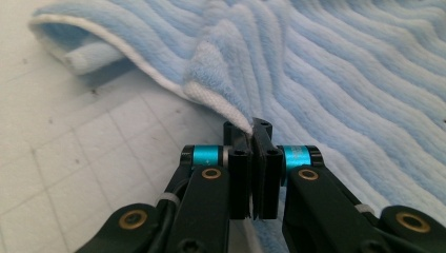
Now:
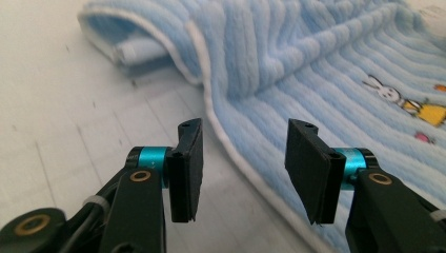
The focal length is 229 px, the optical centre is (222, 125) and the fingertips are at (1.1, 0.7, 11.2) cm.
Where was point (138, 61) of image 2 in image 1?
[90, 67]
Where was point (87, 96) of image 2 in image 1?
[44, 112]
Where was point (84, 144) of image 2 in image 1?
[38, 168]
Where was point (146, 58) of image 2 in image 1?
[100, 63]
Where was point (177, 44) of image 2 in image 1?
[134, 45]
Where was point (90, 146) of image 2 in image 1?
[45, 168]
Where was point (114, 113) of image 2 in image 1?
[71, 129]
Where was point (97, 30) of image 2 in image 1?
[55, 38]
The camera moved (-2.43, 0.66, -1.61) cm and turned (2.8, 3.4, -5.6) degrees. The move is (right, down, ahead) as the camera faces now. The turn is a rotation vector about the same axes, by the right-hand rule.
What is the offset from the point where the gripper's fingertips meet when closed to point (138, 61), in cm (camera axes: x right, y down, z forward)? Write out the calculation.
Match in image 1: (90, 67)
Lens distortion: small
With the camera's turn undone = (90, 67) rotated by (-2.8, -3.4, 5.6) degrees = (79, 63)
Shift in x = 79 - 138 = -59 px
Pixels from centre = 79 - 222 = -143 px
Depth = (focal length * move right - pixels from centre * move ahead) / shift = (229 * (-2.43) - (-143) * (-1.61)) / (-59) = (-556.47 - 230.23) / (-59) = -786.7 / (-59) = 13.3 cm
Right of the camera = (x - centre x) * depth / focal length = (138 - 222) * 13.3 / 229 = -4.9 cm
Down from the camera = (y - centre y) * depth / focal length = (61 - 125) * 13.3 / 229 = -3.7 cm
From the fingertips = (right, down, depth) - fingertips = (-4.9, -3.7, 13.3) - (1.1, 0.7, 11.2) = (-6.0, -4.4, 2.1) cm
Is that point where the fingertips would close? no
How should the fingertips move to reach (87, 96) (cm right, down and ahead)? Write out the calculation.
Match in image 1: (44, 112)
Lens distortion: small
With the camera's turn undone = (44, 112) rotated by (-2.8, -3.4, 5.6) degrees = (24, 104)
Shift in x = 24 - 87 = -63 px
Pixels from centre = 24 - 222 = -198 px
Depth = (focal length * move right - pixels from centre * move ahead) / shift = (229 * (-2.43) - (-198) * (-1.61)) / (-63) = (-556.47 - 318.78) / (-63) = -875.25 / (-63) = 13.9 cm
Right of the camera = (x - centre x) * depth / focal length = (87 - 222) * 13.9 / 229 = -8.2 cm
Down from the camera = (y - centre y) * depth / focal length = (96 - 125) * 13.9 / 229 = -1.8 cm
From the fingertips = (right, down, depth) - fingertips = (-8.2, -1.8, 13.9) - (1.1, 0.7, 11.2) = (-9.3, -2.5, 2.7) cm
Is that point where the fingertips would close? no
